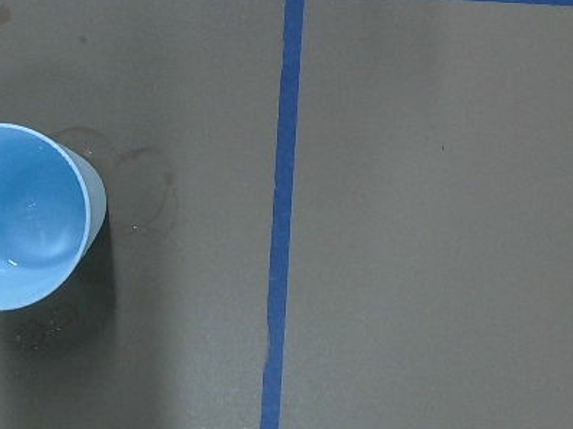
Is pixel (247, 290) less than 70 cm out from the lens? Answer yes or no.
Yes.
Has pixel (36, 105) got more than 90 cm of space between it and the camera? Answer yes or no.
No.
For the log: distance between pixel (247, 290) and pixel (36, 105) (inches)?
My estimate is 5.9 in.
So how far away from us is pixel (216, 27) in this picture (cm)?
Its depth is about 34.5 cm.
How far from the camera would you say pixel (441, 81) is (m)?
0.356 m.
